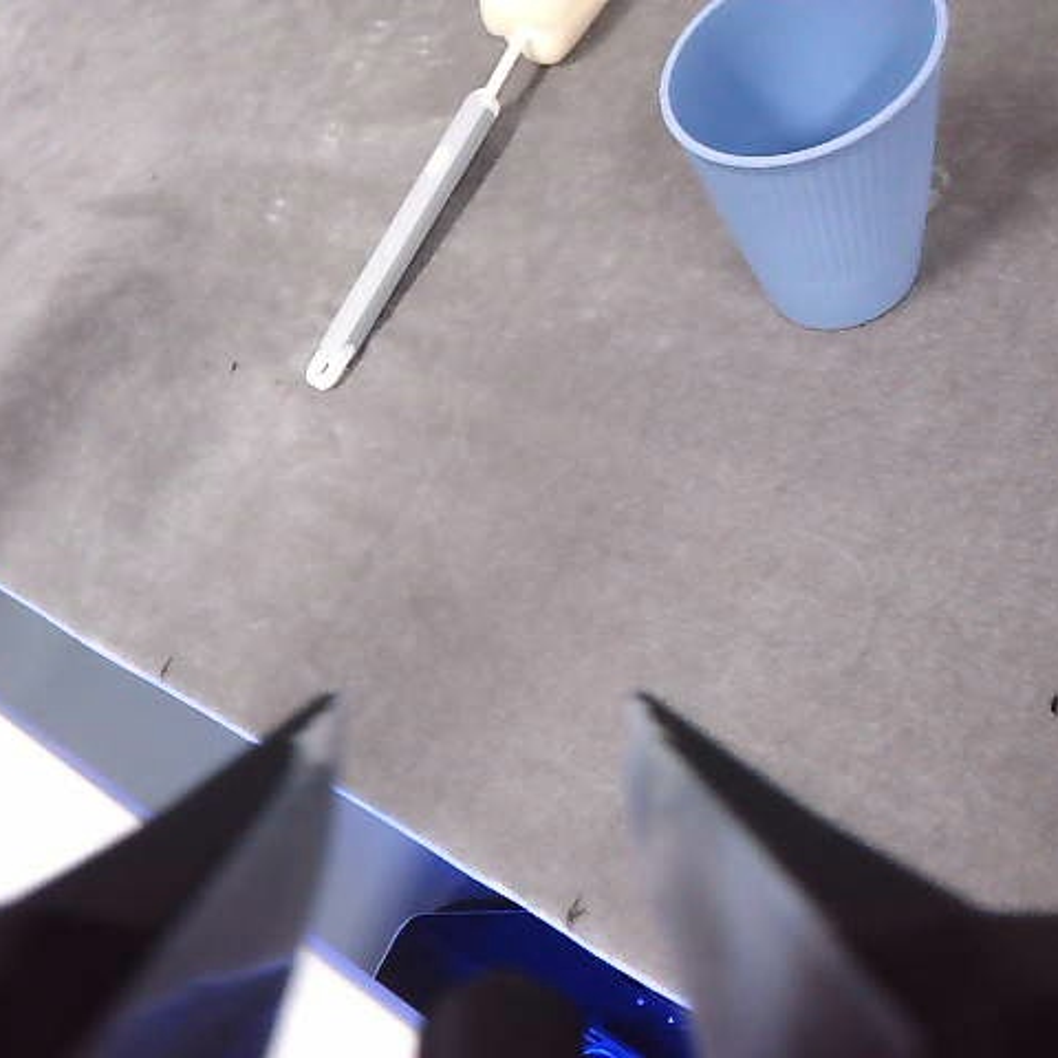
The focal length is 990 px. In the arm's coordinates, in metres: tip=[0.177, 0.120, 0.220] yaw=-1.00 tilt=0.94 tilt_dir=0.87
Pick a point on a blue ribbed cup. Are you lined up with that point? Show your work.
Blue ribbed cup: at (801, 104)
Spot straight below the gripper: (744, 931)
Gap right in the picture ≈ 0.062 m
Gap up in the picture ≈ 0.246 m
Picture right, in the arm's axes = (cos(yaw), sin(yaw)) = (cos(-1.00), sin(-1.00)) = (0.540, -0.841)
Picture up, in the arm's axes = (-sin(yaw), cos(yaw)) = (0.841, 0.540)
Move = gap right · picture right + gap up · picture up = 0.062 · (0.540, -0.841) + 0.246 · (0.841, 0.540) = (0.240, 0.081) m
New position = tip + move = (0.177, 0.120) + (0.240, 0.081) = (0.417, 0.201) m
Length of the move = √(0.240² + 0.081²) = 0.253 m
Lined up (within 0.02 m)? 0.253 ≥ 0.02, so no
